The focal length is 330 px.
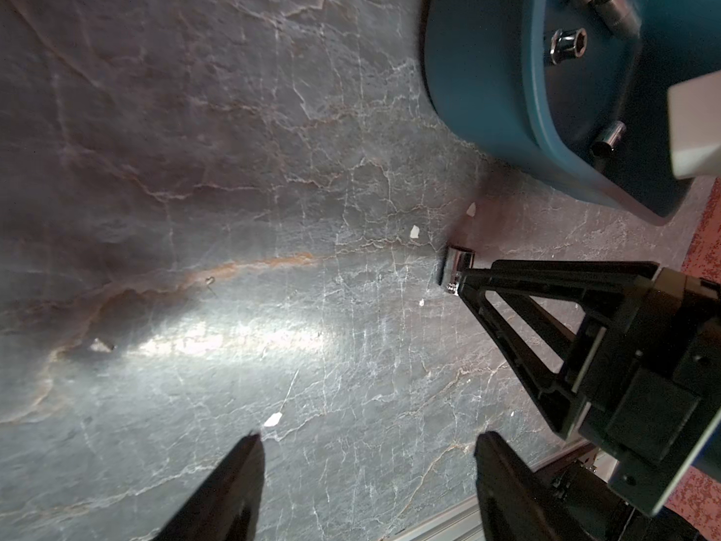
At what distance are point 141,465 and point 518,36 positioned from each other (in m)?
0.201

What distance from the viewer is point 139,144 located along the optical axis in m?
0.107

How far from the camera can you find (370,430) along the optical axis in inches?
8.19

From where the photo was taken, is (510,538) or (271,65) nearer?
(510,538)

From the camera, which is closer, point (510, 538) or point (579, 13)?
point (510, 538)

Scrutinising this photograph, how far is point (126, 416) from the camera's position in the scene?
0.417ft

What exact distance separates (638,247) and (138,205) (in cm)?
51.7

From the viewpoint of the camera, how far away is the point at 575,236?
0.299 meters

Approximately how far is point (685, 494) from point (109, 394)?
2.897 feet

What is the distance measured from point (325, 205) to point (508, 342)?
4.22 inches

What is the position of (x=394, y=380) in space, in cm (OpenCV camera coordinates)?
(2.2, 6.4, 20.9)

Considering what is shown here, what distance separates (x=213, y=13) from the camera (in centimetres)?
10.7

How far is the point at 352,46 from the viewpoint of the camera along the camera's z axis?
13.6cm

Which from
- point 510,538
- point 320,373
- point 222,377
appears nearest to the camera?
point 510,538

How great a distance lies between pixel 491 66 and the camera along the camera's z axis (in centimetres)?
11.8

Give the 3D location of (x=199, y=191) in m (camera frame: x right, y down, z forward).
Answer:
(-0.058, -0.027, 0.120)

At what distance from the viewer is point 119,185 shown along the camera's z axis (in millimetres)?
107

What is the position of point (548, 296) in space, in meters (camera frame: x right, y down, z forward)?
(0.081, 0.011, 0.141)

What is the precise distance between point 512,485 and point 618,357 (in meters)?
0.076

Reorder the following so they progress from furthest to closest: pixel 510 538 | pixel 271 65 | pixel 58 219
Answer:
pixel 271 65 > pixel 58 219 > pixel 510 538

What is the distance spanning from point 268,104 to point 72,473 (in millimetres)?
143

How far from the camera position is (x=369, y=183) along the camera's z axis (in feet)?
0.521

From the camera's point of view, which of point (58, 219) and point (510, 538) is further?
point (58, 219)
